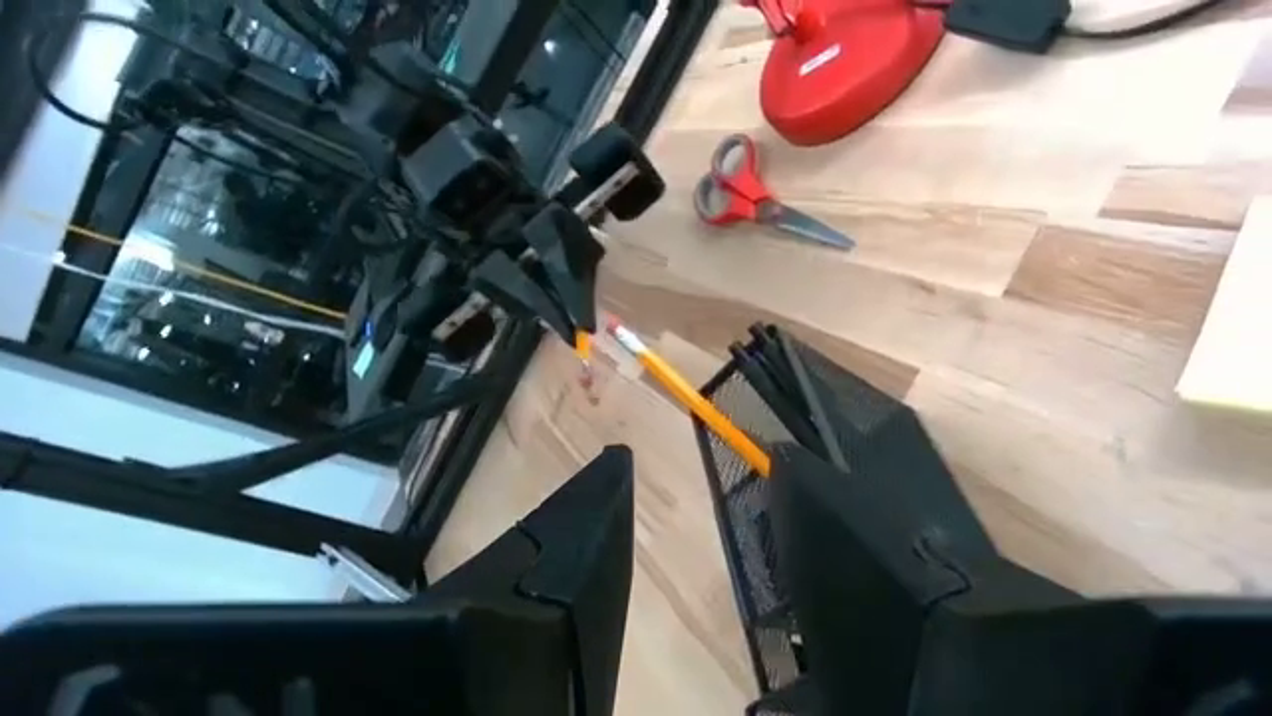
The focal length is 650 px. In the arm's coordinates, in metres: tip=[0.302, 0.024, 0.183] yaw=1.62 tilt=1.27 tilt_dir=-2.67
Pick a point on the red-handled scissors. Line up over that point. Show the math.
Red-handled scissors: at (766, 195)
Going straight down, the gripper lands at: (1181, 664)
Offset right in the picture ~ -0.103 m
Offset up in the picture ~ 0.335 m
Picture right, in the arm's axes = (cos(yaw), sin(yaw)) = (cos(1.62), sin(1.62)) = (-0.049, 0.999)
Picture up, in the arm's axes = (-sin(yaw), cos(yaw)) = (-0.999, -0.049)
Move = offset right * picture right + offset up * picture up = -0.103 * (-0.049, 0.999) + 0.335 * (-0.999, -0.049) = (-0.330, -0.119) m
Target = tip + move = (0.302, 0.024) + (-0.330, -0.119) = (-0.028, -0.095) m
Distance to move = sqrt((-0.330)**2 + (-0.119)**2) = 0.351 m
Lined up already (within 0.02 m)? 0.351 >= 0.02, so no
